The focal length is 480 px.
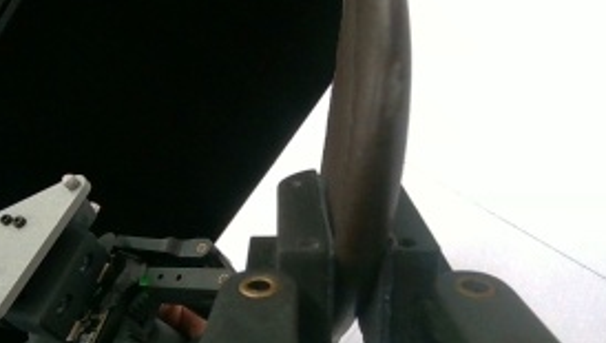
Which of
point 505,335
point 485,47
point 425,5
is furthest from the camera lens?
point 425,5

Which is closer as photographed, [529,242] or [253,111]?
[529,242]

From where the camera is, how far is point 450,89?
381 millimetres

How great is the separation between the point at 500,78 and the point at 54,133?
99.1 cm

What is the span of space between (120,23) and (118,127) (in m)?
0.229

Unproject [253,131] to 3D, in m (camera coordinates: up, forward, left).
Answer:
(0.098, 1.193, 0.124)

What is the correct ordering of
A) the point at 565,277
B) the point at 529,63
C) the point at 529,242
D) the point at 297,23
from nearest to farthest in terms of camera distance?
1. the point at 565,277
2. the point at 529,242
3. the point at 529,63
4. the point at 297,23

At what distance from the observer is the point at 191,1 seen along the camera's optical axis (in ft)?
3.417

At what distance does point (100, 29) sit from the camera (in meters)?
1.006

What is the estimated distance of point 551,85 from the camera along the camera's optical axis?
0.305 meters

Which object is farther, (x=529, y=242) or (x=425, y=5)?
(x=425, y=5)

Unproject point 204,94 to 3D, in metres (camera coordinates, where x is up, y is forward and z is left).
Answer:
(0.180, 1.121, 0.230)

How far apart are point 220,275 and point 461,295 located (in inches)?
5.98

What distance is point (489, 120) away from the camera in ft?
1.092

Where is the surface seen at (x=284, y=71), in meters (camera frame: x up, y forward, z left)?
(0.238, 1.161, 0.046)

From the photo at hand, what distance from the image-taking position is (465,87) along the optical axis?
368 millimetres

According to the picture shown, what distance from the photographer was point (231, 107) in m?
1.153

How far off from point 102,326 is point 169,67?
0.949m

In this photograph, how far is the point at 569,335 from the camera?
0.740 ft

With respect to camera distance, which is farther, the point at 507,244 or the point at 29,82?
the point at 29,82

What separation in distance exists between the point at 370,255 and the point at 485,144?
271 millimetres

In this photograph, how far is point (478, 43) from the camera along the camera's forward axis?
38.1 cm

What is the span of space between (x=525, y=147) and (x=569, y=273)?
0.291 ft
